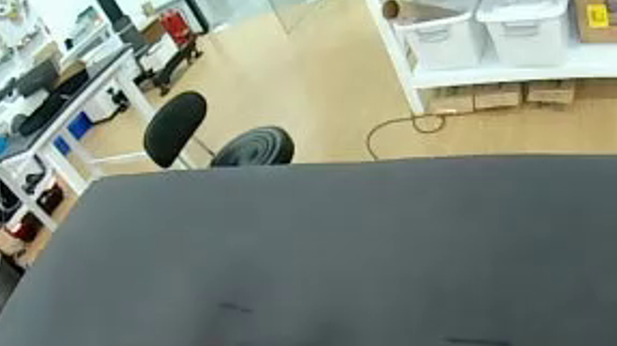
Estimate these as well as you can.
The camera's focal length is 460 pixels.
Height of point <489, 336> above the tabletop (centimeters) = 0.0
